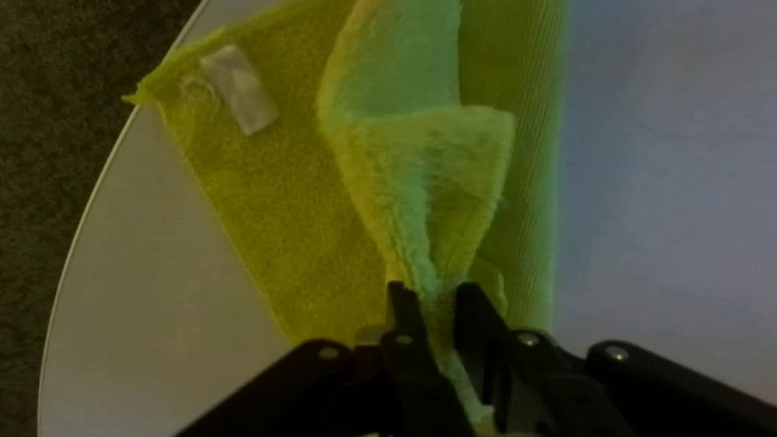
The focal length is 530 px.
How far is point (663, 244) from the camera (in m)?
0.26
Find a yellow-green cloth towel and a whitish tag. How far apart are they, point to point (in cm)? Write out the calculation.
Yellow-green cloth towel: pixel (268, 175), depth ≈ 25.5 cm
Whitish tag: pixel (230, 73), depth ≈ 23.0 cm
Difference in the image plane ≈ 4.3 cm
Depth difference = 25.5 - 23.0 = 2.5 cm
Total distance = √(difference in the image plane² + depth difference²) = √(4.3² + 2.5²) = 5.0 cm
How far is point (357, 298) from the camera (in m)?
0.29
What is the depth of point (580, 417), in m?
0.09
